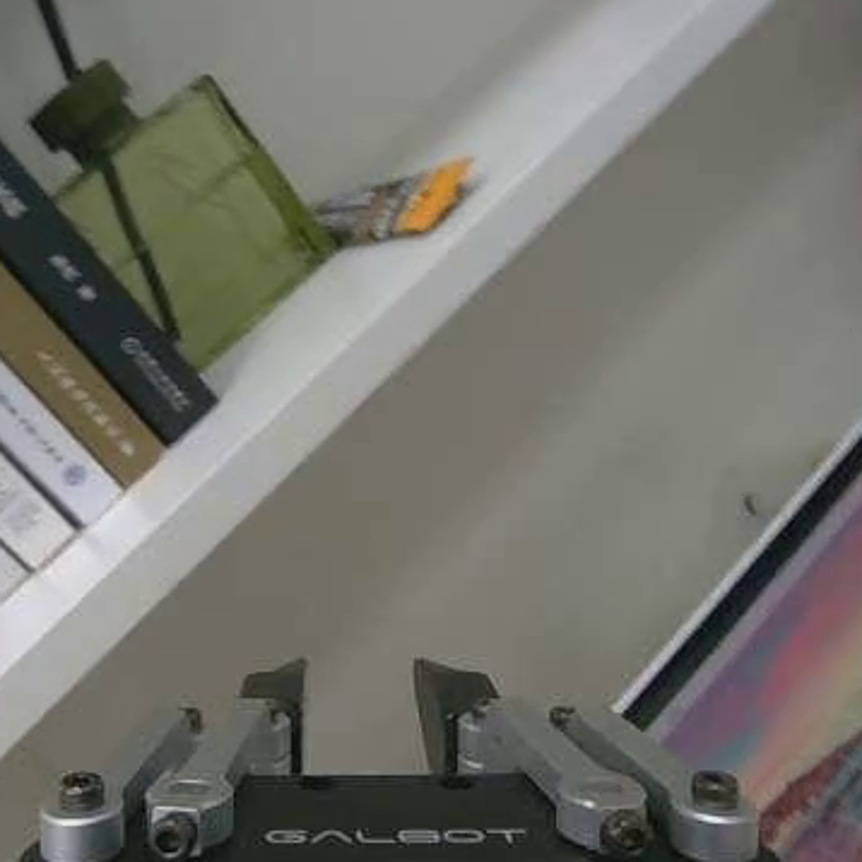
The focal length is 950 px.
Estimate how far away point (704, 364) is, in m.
0.67
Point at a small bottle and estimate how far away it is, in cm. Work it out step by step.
Location: (229, 234)
Edges: (82, 74), (268, 308)
Apparent size = √((268 − 82)² + (308 − 74)²) = 299 px
Actual size ≈ 11.3 cm
Distance from the camera = focal length × actual size / apparent size = 950 × 11.3 / 299 = 35.9 cm
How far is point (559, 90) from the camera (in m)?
0.37
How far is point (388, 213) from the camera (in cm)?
35.7
